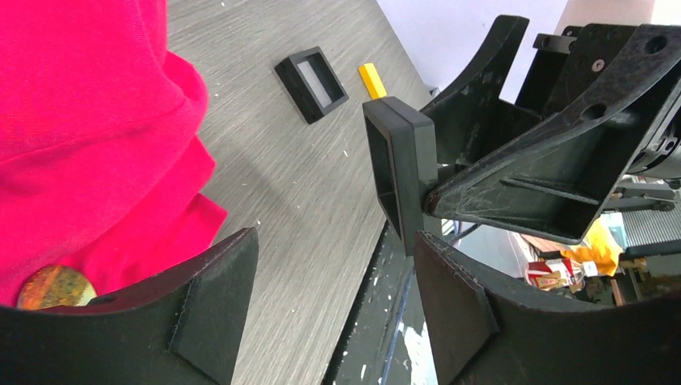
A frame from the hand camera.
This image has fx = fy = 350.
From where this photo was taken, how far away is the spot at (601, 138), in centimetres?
Estimated at 16.2 centimetres.
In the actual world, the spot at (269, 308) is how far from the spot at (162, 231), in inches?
Close to 4.1 inches.
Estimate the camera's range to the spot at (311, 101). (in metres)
Approximately 0.357 metres.
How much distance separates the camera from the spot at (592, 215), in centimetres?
Somewhere near 16.5 centimetres.
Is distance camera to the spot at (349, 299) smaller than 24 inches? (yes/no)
Yes.
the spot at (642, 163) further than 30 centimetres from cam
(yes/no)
No.
